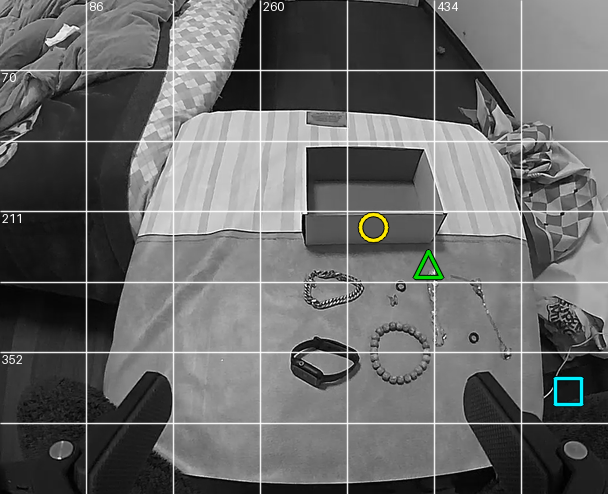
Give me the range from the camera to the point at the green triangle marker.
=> 46.7 cm
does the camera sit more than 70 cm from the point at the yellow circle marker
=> no
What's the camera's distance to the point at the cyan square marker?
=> 71.7 cm
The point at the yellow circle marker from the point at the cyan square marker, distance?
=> 80.5 cm
